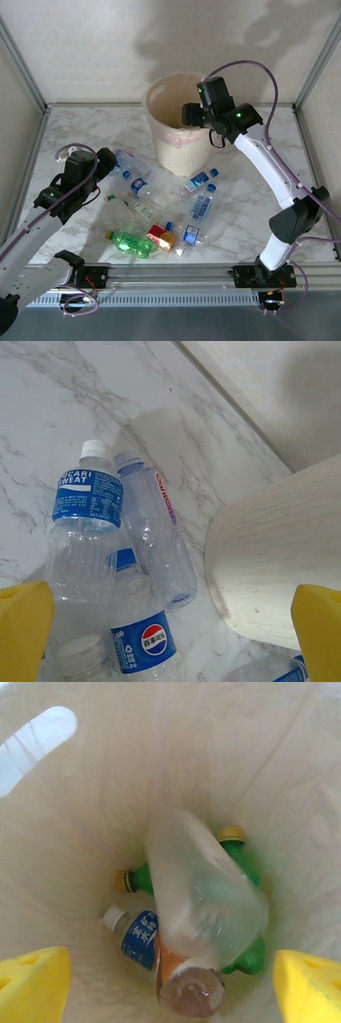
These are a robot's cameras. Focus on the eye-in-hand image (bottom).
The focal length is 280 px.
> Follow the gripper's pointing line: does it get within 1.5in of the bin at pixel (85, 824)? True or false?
false
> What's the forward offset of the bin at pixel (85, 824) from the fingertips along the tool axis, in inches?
8.0in
